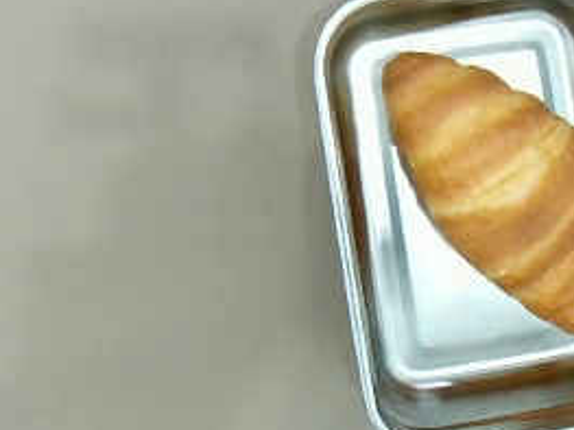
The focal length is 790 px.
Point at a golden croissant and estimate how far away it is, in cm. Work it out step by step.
Pixel: (507, 186)
Opposite edges: (454, 250), (559, 115)
Span in pixels = √((559 − 454)² + (250 − 115)²) = 171 px
Real span ≈ 6.9 cm
Depth = focal length × real span ÷ span in pixels = 790 × 6.9 ÷ 171 = 31.9 cm
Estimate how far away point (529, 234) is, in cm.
29.8
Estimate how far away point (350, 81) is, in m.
0.333
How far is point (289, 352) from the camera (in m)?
0.365
